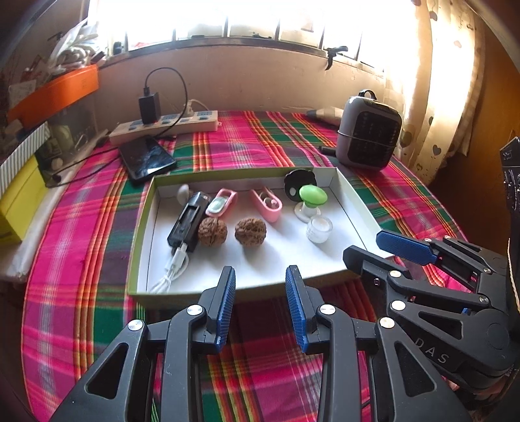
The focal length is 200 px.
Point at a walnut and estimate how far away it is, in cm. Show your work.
Pixel: (250, 230)
Opposite edges: (235, 231), (266, 231)
Apparent size = 266 - 235 = 31 px
Physical size ≈ 2.9 cm
Distance = focal length * physical size / apparent size = 200 * 2.9 / 31 = 18.7 cm
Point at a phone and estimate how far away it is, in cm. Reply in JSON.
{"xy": [145, 158], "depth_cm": 28.3}
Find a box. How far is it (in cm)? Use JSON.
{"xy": [260, 267], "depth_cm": 18.6}
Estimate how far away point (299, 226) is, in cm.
22.6
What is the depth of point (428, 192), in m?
0.333
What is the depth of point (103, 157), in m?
0.305
